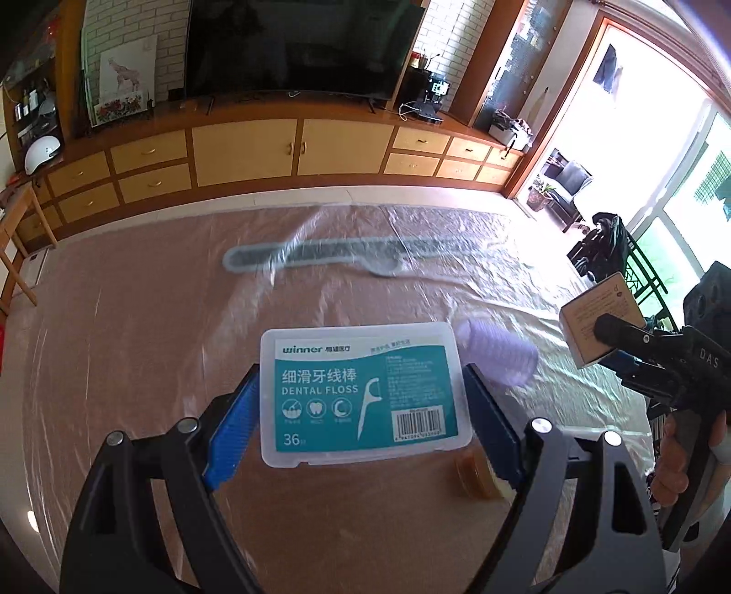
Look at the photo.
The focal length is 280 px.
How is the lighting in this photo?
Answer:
Bright daylight from the opening on the right washes out that side and leaves shiny glare on the floor covering.
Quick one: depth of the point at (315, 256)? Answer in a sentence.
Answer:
The distance from the camera to the point at (315, 256) is 9.4 inches.
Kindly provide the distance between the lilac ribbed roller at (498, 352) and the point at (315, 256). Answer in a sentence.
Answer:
The direct distance between the lilac ribbed roller at (498, 352) and the point at (315, 256) works out to 6.6 inches.
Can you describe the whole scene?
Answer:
The view looks across a room whose floor is covered with shiny plastic sheeting, toward a long low wooden cabinet with a dark TV above it. In front, a black gripper holds a flat box with a teal label, with a purple cylinder just behind it. On the right, a hand holds another black gripper with a small brown box, near a bright opening with chairs by it.
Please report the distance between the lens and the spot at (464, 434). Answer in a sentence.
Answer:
Measured from the camera, the spot at (464, 434) is 3.7 inches away.
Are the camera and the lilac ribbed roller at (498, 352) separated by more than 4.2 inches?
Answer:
Yep
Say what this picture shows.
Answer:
A black gripper holds a dental floss box above a plastic-covered floor in a living room, with a few other objects around it.
